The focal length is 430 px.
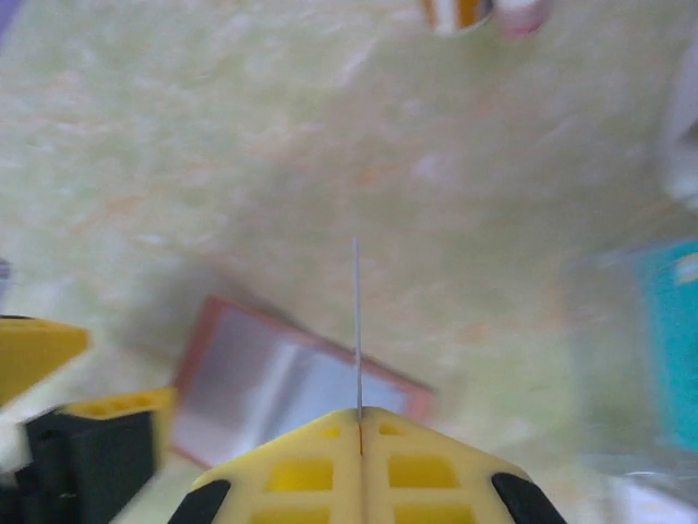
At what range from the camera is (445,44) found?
283 millimetres

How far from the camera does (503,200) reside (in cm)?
25.2

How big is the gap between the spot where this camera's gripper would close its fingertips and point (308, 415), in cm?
17.9

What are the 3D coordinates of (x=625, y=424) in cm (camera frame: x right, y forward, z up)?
(13.8, 21.2, -8.2)

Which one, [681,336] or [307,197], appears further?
[307,197]

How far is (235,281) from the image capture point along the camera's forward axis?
0.983 ft

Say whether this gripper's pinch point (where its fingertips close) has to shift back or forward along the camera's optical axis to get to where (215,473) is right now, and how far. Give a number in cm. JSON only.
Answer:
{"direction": "back", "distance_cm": 2.6}

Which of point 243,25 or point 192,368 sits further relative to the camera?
point 243,25

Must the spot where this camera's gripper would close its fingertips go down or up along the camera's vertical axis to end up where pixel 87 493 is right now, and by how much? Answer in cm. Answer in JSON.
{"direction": "down", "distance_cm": 6.1}

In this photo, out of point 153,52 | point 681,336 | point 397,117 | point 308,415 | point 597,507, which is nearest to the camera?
point 681,336

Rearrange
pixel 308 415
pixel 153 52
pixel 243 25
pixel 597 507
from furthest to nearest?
1. pixel 153 52
2. pixel 243 25
3. pixel 308 415
4. pixel 597 507

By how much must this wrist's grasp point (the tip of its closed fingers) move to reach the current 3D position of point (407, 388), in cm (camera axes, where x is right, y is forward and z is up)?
(3.1, 15.7, -3.7)

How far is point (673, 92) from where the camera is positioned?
0.23m

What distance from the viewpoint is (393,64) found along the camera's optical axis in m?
0.29

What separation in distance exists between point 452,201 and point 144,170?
249 millimetres

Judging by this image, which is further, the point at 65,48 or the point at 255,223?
the point at 65,48

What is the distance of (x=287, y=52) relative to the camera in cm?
32.2

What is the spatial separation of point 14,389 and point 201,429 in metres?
0.11

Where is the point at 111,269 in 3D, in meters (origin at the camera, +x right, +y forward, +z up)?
(-0.192, 0.337, -0.005)

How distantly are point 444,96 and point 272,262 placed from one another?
159mm

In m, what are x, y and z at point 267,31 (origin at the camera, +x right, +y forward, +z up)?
(-0.066, 0.332, 0.182)

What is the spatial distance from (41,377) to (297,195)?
20.0cm

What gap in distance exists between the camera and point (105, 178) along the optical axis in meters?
0.36

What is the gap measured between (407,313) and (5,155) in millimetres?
417

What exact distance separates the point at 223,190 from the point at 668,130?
0.28 meters

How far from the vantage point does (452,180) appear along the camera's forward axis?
264 millimetres

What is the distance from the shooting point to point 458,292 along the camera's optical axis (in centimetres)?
25.1
